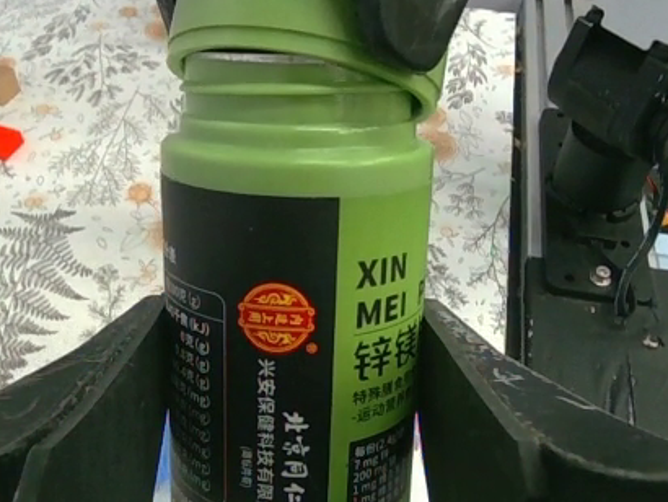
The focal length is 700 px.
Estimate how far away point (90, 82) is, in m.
0.644
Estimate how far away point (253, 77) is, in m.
0.107
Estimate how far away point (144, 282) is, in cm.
48.4
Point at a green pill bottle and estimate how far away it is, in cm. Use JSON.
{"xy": [295, 157], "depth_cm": 10.6}
